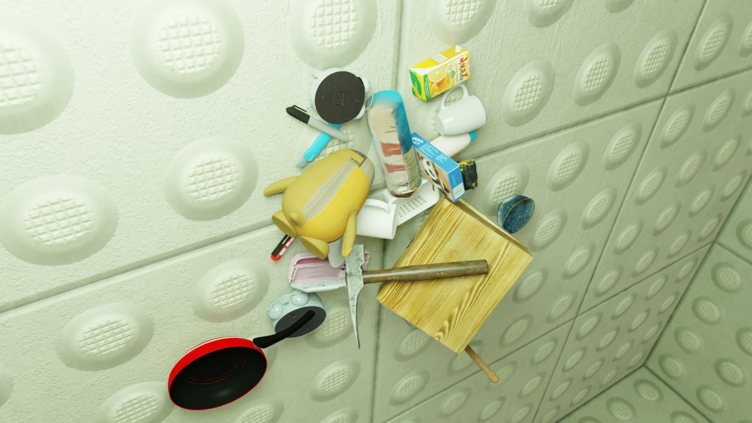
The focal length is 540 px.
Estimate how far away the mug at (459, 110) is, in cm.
112.9
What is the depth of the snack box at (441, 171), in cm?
111.4
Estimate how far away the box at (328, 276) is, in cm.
118.7
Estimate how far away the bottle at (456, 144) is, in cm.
118.3
